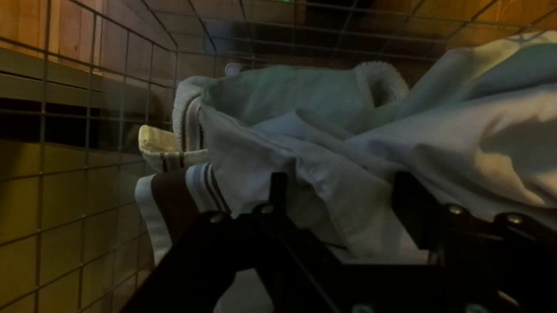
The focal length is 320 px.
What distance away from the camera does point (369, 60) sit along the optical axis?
270 millimetres

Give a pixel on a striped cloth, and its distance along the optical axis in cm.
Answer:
(169, 200), 25.3 cm

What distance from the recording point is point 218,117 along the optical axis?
166 millimetres

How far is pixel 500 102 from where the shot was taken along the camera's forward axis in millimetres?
147

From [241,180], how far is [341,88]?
74mm

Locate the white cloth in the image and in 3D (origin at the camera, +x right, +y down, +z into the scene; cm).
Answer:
[369, 151], at (4.4, -0.3, 15.8)

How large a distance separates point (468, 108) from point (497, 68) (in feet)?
0.119

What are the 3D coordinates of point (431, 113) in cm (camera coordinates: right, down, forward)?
(7.4, -2.2, 15.6)

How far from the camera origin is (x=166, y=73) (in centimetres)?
28.3

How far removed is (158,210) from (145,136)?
60 mm

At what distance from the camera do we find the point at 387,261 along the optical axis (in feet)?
0.511

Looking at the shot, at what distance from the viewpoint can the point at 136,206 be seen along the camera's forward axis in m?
0.273

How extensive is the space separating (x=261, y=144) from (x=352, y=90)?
0.198 feet

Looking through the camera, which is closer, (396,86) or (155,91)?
(396,86)

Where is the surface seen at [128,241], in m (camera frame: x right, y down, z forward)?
(-0.127, 0.070, 0.267)

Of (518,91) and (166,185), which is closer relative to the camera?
(518,91)

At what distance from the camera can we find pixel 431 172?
0.496ft

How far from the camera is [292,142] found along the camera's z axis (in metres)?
0.156
